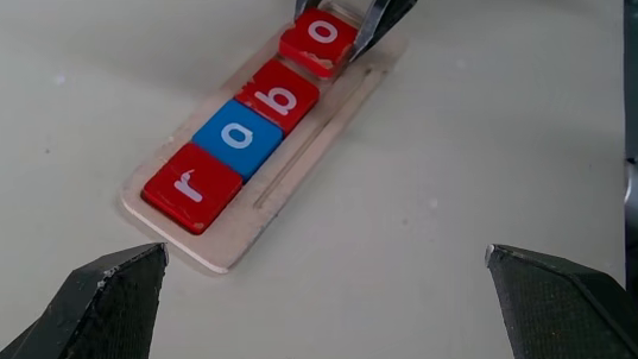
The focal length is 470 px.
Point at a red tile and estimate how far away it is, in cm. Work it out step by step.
Pixel: (191, 189)
Endpoints: (163, 166), (221, 210)
Size in pixels = √((221 - 163)² + (210 - 166)²) = 73 px
Real size ≈ 3.1 cm
Depth = focal length · real size / size in pixels = 470 · 3.1 / 73 = 20.0 cm
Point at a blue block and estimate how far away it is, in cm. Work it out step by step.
Pixel: (235, 136)
Endpoints: (212, 118), (267, 158)
Size in pixels = √((267 - 212)² + (158 - 118)²) = 68 px
Real size ≈ 3.1 cm
Depth = focal length · real size / size in pixels = 470 · 3.1 / 68 = 21.4 cm
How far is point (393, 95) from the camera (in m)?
0.243
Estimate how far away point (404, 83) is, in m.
0.246
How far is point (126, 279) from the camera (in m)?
0.080
